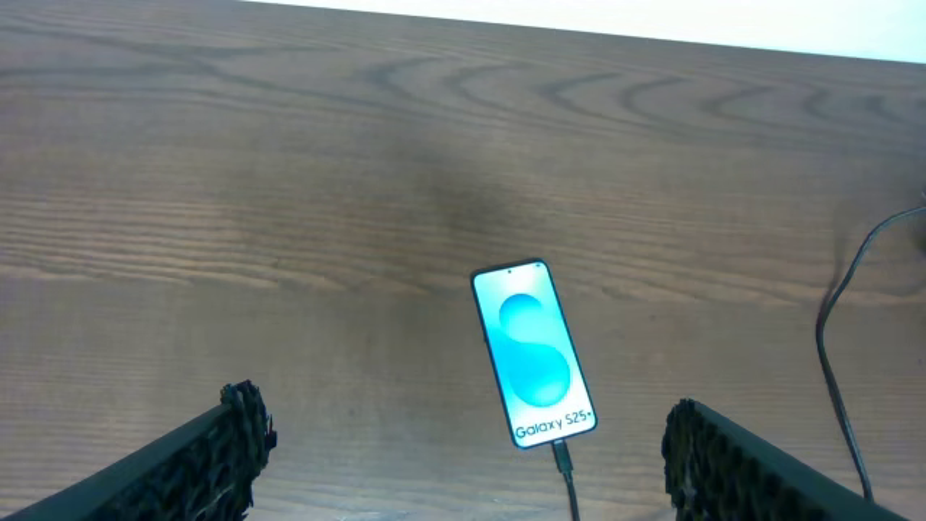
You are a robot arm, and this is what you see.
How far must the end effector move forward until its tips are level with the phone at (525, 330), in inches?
About 11.2 in along the axis.
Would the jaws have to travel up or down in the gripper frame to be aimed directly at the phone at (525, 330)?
It's down.
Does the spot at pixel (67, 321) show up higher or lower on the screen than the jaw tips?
The spot at pixel (67, 321) is higher in the image.
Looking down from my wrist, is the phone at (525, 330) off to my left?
no
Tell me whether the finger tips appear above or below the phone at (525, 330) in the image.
The finger tips appear below the phone at (525, 330) in the image.
